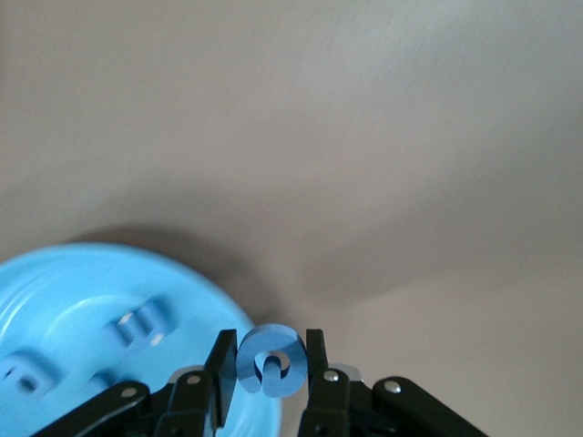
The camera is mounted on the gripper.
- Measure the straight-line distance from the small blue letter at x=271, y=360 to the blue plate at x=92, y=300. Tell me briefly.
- They're about 12.4 centimeters apart.
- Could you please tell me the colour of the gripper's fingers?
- Black
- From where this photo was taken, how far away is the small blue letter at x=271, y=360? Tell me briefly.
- It's roughly 15.1 centimeters from the lens.
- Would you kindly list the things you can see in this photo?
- A blue plate with small blue pieces on it, a blue curled piece held in a black gripper, and a plain pale surface.
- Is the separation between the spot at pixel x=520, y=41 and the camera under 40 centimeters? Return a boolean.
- True
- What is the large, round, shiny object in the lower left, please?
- It looks like a plate or shallow dish.
